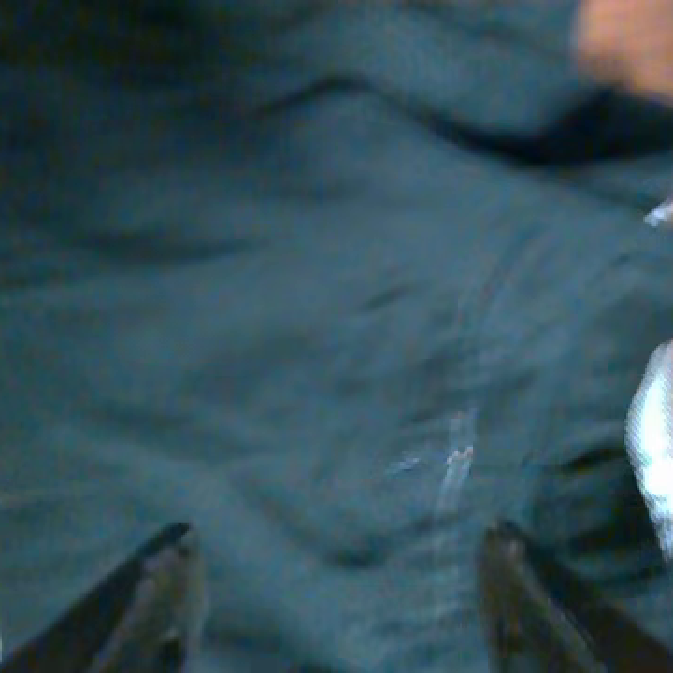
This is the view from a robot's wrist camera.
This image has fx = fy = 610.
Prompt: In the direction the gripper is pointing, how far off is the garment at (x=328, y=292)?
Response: About 5.6 inches, forward only.

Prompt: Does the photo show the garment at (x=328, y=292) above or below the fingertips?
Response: The garment at (x=328, y=292) appears above the fingertips in the photo.

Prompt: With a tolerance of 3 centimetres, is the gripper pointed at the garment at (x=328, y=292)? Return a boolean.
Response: True

